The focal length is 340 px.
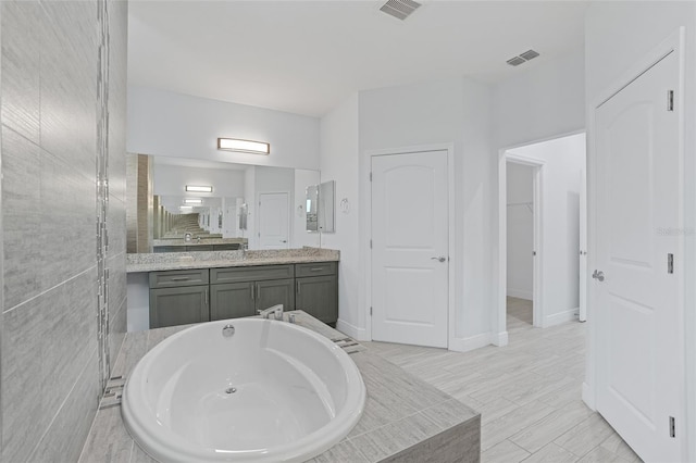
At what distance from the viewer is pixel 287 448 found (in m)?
0.93

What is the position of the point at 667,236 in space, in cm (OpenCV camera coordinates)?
(139, 2, 148)

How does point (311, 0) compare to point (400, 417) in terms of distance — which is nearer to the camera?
point (400, 417)

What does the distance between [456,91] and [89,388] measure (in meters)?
3.39

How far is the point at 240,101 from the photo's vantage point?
3730 millimetres

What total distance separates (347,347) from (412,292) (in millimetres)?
1725

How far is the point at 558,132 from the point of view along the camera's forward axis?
2.87 m

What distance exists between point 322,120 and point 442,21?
214cm

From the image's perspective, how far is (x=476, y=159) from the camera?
334cm

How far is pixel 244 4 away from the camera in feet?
7.10

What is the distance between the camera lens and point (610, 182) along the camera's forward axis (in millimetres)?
1929

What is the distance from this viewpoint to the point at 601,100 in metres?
2.03

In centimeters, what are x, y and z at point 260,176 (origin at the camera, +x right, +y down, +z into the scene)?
(-103, -65, 398)

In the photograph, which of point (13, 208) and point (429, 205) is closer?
point (13, 208)

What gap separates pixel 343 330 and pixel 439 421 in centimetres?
272

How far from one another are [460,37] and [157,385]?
299cm

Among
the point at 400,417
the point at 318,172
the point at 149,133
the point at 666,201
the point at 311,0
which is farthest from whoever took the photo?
the point at 318,172

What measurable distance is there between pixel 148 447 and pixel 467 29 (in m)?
2.95

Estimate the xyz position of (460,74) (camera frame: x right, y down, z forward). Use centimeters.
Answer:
(105, -147, 318)

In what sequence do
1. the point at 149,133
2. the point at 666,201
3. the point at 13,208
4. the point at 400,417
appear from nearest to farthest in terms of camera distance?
the point at 13,208, the point at 400,417, the point at 666,201, the point at 149,133

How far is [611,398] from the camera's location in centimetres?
194

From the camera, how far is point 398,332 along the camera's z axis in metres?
3.42
